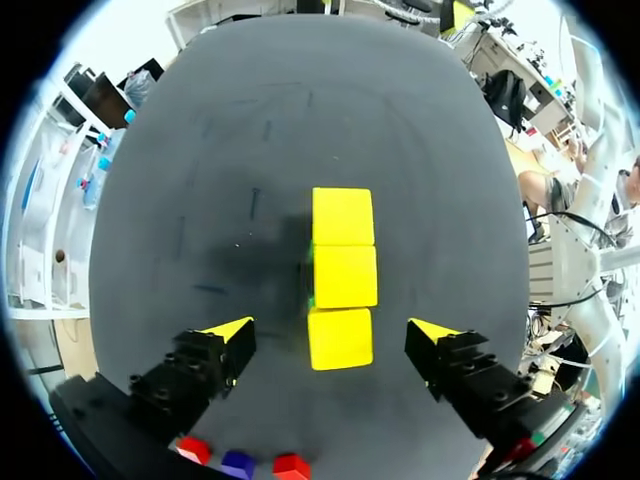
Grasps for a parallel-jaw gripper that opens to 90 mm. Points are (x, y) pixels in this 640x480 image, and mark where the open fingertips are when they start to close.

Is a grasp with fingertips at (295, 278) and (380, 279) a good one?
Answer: Yes

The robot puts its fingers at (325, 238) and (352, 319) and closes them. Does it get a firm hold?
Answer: No

